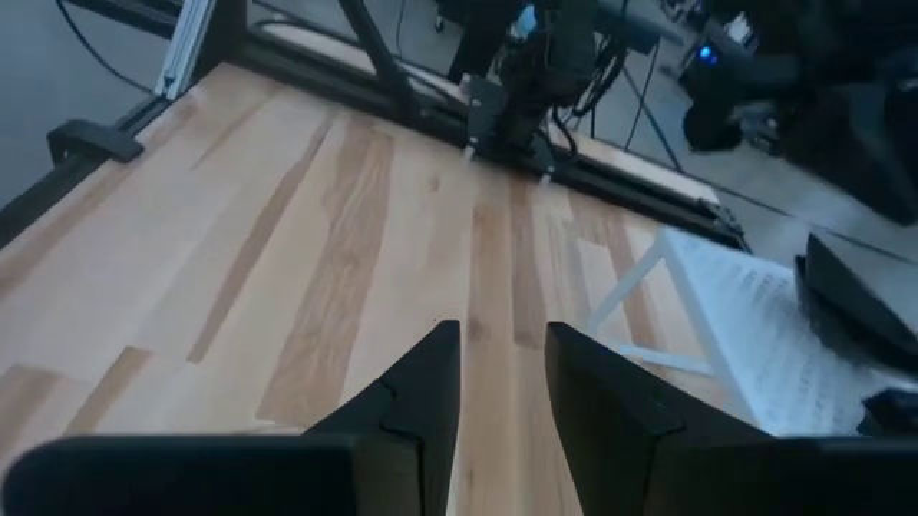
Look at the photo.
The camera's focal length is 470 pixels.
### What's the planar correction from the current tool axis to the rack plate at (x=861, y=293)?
Right 27.1 cm, down 8.0 cm.

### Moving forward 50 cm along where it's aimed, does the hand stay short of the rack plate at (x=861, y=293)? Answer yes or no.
No.

